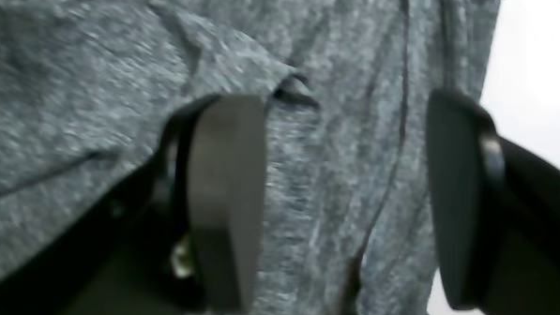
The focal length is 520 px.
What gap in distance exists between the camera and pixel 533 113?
0.212m

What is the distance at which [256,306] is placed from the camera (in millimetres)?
205

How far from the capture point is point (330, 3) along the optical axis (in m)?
0.219

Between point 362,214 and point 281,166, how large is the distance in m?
0.039

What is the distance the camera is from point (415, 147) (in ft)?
0.690

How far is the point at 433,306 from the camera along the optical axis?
0.702 ft

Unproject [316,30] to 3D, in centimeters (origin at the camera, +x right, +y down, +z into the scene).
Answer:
(1.6, -5.4, 21.8)

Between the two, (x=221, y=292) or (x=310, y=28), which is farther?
(x=310, y=28)

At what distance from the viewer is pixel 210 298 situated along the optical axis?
0.307ft

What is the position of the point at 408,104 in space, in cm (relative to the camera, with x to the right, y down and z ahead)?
(5.5, -2.2, 21.2)

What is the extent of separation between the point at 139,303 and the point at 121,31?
0.163 meters

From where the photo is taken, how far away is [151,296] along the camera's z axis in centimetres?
8.4

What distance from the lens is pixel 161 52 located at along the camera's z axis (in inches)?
8.77

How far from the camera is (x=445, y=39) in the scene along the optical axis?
0.210 meters

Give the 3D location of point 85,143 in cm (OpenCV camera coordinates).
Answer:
(-7.9, -0.6, 22.5)

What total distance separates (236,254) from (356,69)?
14.2 cm

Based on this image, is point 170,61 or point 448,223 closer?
point 448,223

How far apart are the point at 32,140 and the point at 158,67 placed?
0.198 feet

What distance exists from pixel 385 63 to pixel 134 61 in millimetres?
105
